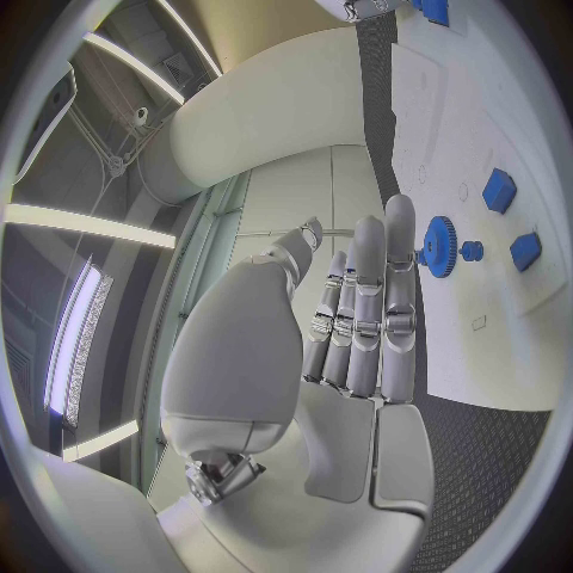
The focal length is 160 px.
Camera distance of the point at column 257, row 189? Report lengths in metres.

It's roughly 1.610 m from the lens.

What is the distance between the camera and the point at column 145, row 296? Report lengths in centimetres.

It's about 142.9 cm away.

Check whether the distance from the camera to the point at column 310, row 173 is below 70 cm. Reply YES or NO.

NO

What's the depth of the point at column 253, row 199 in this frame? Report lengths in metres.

The point at column 253, row 199 sits about 1.587 m away.

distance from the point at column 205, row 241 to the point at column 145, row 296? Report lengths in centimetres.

Looks like 97.9 cm.

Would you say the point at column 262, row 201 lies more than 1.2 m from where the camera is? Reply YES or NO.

YES

